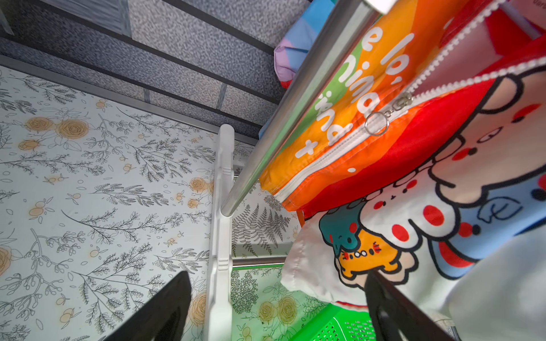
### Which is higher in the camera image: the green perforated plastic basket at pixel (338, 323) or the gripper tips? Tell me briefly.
In the camera image, the gripper tips appear higher than the green perforated plastic basket at pixel (338, 323).

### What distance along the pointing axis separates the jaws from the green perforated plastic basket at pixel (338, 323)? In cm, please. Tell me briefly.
Roughly 13.7 cm.

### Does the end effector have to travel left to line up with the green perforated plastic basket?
nope

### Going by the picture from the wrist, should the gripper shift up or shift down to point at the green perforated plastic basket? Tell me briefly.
Direction: down.

